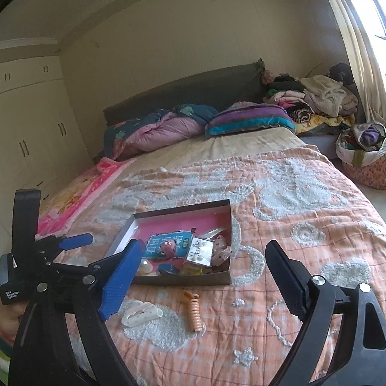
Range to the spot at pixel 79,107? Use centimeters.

Around 235.2 cm

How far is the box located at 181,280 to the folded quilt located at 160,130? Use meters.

Around 1.303 m

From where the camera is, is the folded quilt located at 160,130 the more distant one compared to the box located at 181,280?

Yes

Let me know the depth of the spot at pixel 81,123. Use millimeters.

Around 2498 mm

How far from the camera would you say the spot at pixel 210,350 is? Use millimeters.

Around 197 mm

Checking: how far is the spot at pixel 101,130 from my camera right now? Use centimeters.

Around 251.5 cm

